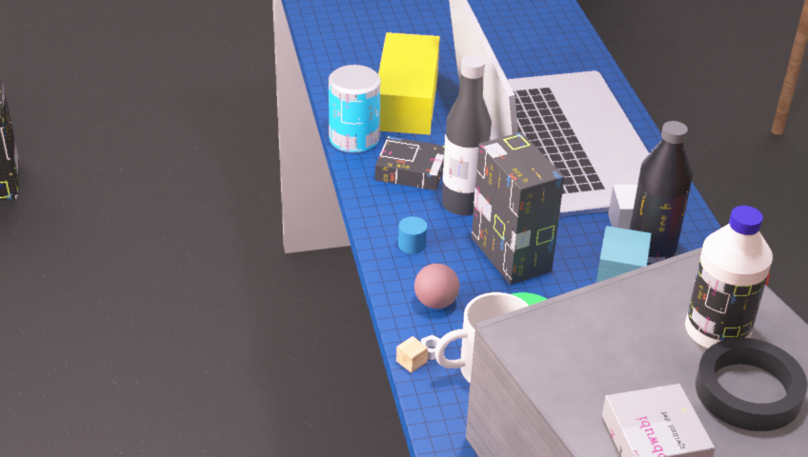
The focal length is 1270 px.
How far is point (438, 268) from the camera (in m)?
1.577
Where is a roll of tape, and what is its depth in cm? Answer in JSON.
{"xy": [742, 408], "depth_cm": 121.7}
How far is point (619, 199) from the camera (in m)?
1.702
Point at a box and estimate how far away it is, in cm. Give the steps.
Position in the image: (411, 163)
Endpoints: (378, 158), (443, 168)
Size in the image = sqrt((443 - 378)^2 + (168 - 158)^2) = 66 px
Actual size: about 9.4 cm
Depth = focal length * actual size / size in the image = 1270 * 9.4 / 66 = 180.9 cm
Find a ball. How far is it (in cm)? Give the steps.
Position in the image: (436, 286)
Endpoints: (414, 286), (458, 286)
Size in the image = 458 - 414 = 44 px
Actual size: about 5.4 cm
Depth = focal length * actual size / size in the image = 1270 * 5.4 / 44 = 155.9 cm
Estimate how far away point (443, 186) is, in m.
1.748
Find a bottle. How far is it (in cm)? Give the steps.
Position in the image: (730, 280)
Endpoints: (698, 268), (764, 287)
Size in the image = sqrt((764 - 698)^2 + (287 - 268)^2) = 69 px
Actual size: about 6.6 cm
Depth = focal length * actual size / size in the image = 1270 * 6.6 / 69 = 121.5 cm
